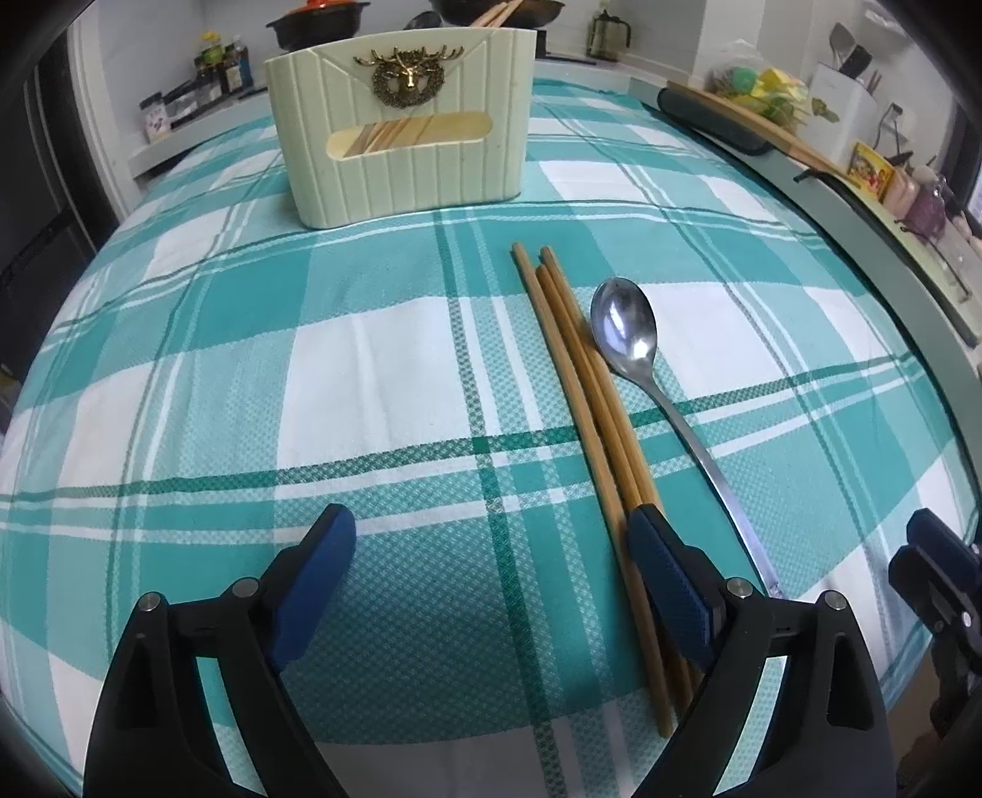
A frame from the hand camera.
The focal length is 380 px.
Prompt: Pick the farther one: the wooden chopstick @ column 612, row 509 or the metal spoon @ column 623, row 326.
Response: The metal spoon

